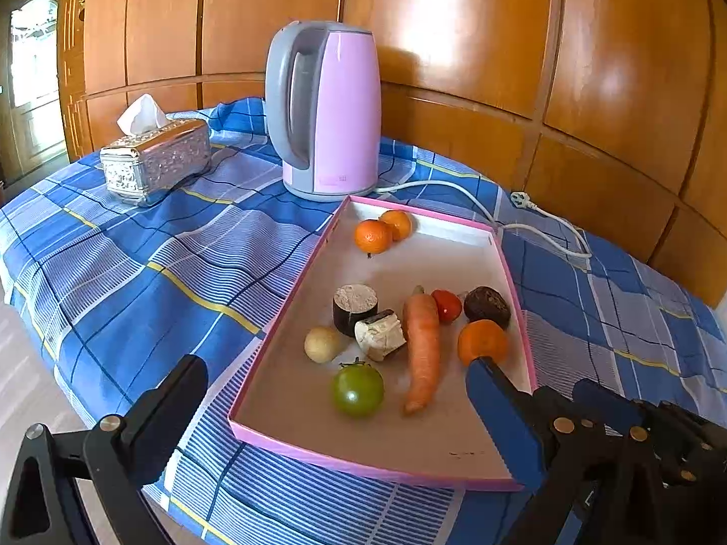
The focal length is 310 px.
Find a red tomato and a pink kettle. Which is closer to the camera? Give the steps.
Red tomato: at (449, 306), depth ≈ 24.6 cm
Pink kettle: at (323, 83), depth ≈ 32.2 cm
Comparison: 24.6 < 32.2
Answer: red tomato
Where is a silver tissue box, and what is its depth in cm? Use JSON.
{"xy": [143, 165], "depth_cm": 36.4}
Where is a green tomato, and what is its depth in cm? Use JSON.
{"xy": [357, 384], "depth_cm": 17.2}
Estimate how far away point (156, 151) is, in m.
0.377
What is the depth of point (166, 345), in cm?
21.0
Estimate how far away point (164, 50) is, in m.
0.603
